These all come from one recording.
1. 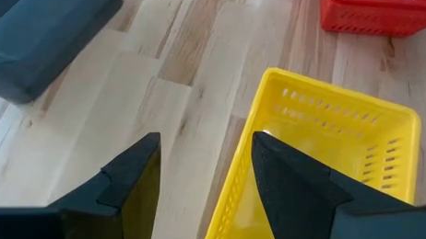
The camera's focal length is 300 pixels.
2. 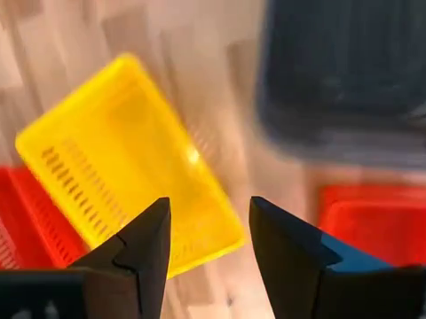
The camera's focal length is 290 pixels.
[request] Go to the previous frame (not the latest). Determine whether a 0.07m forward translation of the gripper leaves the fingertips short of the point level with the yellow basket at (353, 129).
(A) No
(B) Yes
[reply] B
